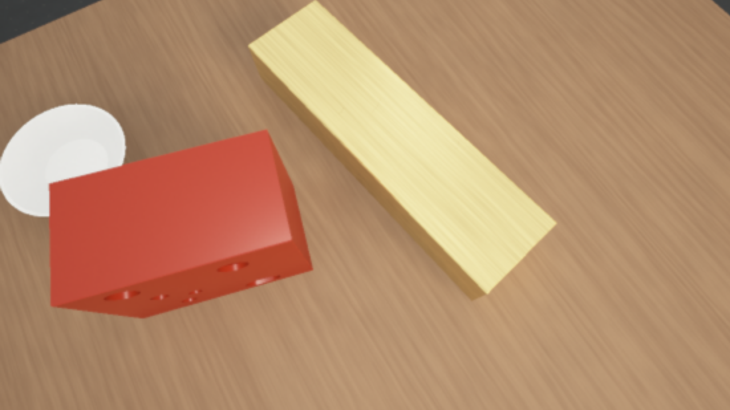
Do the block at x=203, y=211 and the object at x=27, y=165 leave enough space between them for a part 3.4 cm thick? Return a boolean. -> False
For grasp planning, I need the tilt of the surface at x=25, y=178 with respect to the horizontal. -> ~41 degrees
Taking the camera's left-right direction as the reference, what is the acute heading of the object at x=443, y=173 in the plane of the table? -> ~48 degrees
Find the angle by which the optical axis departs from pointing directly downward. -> ~17 degrees
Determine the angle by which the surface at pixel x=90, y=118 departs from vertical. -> ~49 degrees
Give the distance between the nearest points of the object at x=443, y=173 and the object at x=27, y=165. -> ~10.7 cm
